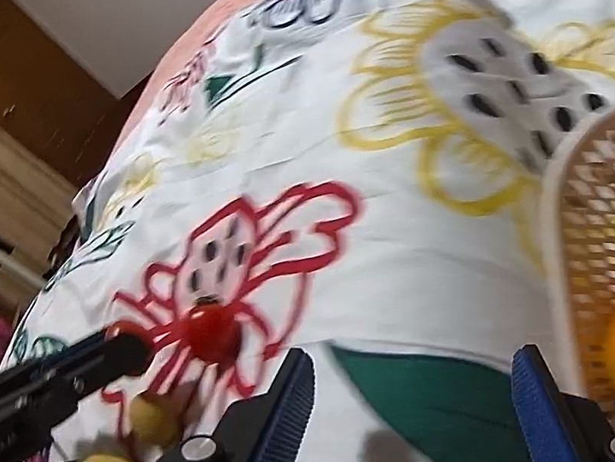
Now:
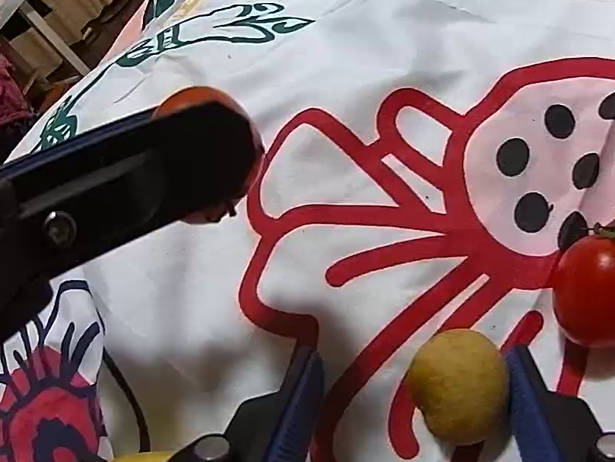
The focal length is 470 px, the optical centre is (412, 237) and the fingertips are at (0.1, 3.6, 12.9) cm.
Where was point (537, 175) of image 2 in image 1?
[203, 285]
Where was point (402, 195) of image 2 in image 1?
[155, 320]
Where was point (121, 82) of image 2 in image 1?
[42, 305]
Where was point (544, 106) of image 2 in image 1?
[205, 245]
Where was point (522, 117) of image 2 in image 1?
[197, 256]
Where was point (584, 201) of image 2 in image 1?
[220, 290]
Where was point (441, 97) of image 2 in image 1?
[168, 260]
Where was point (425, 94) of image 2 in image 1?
[161, 263]
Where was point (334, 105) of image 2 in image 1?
[126, 285]
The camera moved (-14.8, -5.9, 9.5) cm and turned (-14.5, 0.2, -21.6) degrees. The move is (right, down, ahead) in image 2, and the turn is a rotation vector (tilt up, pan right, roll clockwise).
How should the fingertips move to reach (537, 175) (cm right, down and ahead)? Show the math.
In image 1: (203, 285)
Lens distortion: too large to triangulate
Depth by eye ≈ 14.2 cm
Right of the camera = (x - centre x) × depth / focal length = (537 - 412) × 14.2 / 470 = 3.8 cm
Down from the camera = (y - centre y) × depth / focal length = (175 - 237) × 14.2 / 470 = -1.9 cm
From the fingertips = (right, down, depth) - fingertips = (3.8, -1.9, 14.2) - (0.1, 3.6, 12.9) = (3.7, -5.5, 1.3) cm
Would closing now pinch that exact spot? no
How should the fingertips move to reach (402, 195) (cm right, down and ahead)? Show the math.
In image 1: (155, 320)
Lens distortion: too large to triangulate
Depth by eye ≈ 14.9 cm
Right of the camera = (x - centre x) × depth / focal length = (402 - 412) × 14.9 / 470 = -0.3 cm
Down from the camera = (y - centre y) × depth / focal length = (195 - 237) × 14.9 / 470 = -1.3 cm
From the fingertips = (right, down, depth) - fingertips = (-0.3, -1.3, 14.9) - (0.1, 3.6, 12.9) = (-0.4, -4.9, 2.0) cm
Would closing now pinch that exact spot? no
